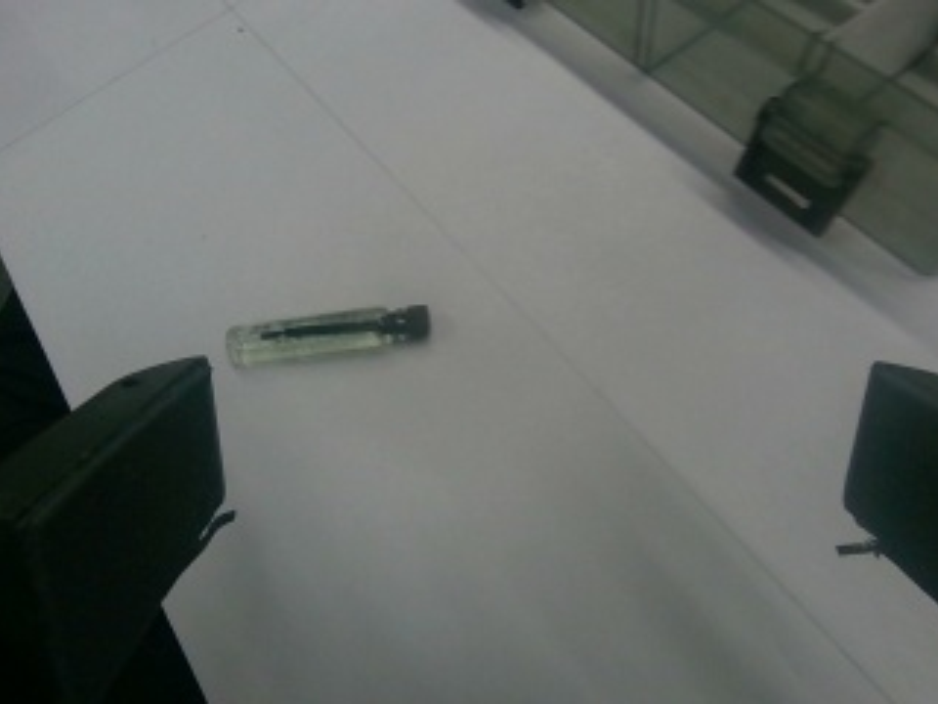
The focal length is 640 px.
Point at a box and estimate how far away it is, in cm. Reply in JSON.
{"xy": [907, 133], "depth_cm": 12.5}
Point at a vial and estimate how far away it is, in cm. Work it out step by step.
Position in the image: (329, 335)
Edge pixels: (226, 348), (429, 321)
Size in the image = sqrt((429 - 226)**2 + (348 - 321)**2) = 205 px
Real size ~ 5.4 cm
Depth = focal length * real size / size in the image = 640 * 5.4 / 205 = 16.9 cm
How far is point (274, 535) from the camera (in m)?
0.148
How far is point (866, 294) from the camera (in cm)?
15.1
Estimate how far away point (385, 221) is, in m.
0.180
